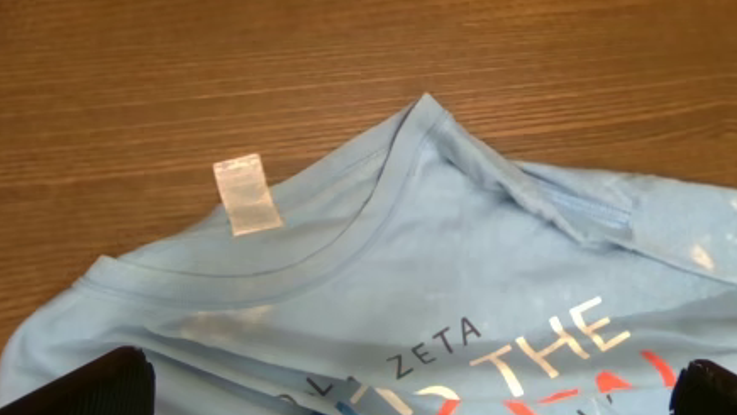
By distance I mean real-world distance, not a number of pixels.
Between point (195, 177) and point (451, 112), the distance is 15.9 centimetres.
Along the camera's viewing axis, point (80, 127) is 32.4 centimetres out.
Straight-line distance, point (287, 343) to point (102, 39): 20.8 centimetres.
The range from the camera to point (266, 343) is 31.3 centimetres.
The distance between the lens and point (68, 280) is 31.1 centimetres.
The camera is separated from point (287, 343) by 31.5 centimetres.
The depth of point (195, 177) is 32.5 centimetres.
